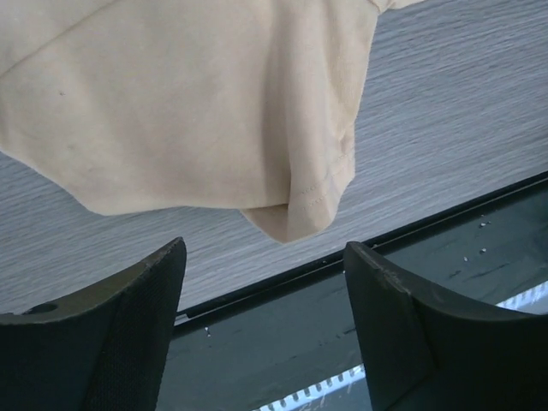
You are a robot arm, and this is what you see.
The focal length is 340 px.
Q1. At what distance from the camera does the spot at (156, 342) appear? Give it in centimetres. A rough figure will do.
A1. 11cm

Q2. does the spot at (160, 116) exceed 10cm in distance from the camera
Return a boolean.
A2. True

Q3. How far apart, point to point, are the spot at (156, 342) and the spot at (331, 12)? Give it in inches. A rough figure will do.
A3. 7in

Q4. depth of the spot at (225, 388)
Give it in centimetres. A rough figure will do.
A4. 26cm

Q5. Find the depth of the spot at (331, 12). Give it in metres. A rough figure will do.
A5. 0.17m

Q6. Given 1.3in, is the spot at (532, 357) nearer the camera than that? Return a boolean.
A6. False

